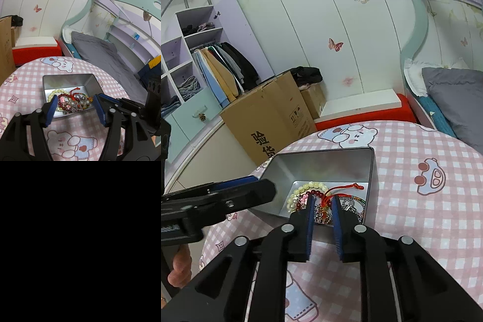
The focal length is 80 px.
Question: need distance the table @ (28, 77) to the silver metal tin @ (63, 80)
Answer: 11.7 cm

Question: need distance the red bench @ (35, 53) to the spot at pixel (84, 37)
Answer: 78.4 cm

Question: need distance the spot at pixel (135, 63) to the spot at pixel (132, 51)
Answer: 25.2 cm

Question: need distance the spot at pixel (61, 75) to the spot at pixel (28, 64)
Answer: 15.6 cm

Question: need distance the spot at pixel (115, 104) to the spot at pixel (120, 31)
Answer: 185.2 cm

